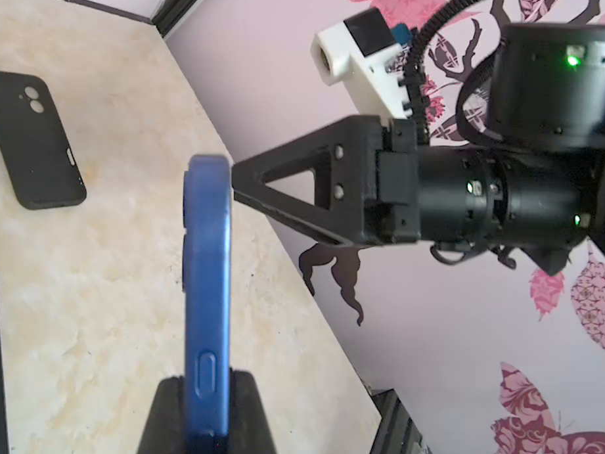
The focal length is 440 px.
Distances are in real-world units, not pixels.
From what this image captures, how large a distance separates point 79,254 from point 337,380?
0.414 m

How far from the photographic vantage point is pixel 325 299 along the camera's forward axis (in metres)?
0.810

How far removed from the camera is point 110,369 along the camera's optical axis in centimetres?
36.7

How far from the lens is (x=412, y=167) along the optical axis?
257 millimetres

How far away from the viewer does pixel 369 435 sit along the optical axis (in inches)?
26.72

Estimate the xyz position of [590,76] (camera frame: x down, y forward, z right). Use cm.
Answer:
(-7.4, 25.6, 14.1)

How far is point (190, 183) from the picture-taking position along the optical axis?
73mm

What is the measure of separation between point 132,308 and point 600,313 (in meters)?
0.595

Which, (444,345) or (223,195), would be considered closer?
(223,195)

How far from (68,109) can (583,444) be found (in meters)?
0.776

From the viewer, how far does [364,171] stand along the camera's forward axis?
0.251 m

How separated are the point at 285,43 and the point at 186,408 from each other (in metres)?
0.745

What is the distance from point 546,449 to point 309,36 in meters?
0.648

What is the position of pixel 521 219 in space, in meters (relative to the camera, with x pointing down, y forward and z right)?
(-0.007, 0.287, 0.118)

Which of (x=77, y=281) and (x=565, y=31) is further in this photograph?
(x=77, y=281)

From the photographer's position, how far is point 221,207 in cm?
7.3

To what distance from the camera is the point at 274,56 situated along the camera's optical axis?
756 millimetres

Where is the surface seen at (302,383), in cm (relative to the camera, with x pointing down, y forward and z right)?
(17.7, 60.0, -0.9)

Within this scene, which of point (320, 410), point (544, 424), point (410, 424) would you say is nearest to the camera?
point (320, 410)

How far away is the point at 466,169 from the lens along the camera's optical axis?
28.4 centimetres

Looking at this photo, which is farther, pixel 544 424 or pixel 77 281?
pixel 544 424

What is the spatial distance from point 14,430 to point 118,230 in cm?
20.2

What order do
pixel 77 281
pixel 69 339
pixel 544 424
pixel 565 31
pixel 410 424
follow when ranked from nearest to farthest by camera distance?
1. pixel 565 31
2. pixel 69 339
3. pixel 77 281
4. pixel 544 424
5. pixel 410 424
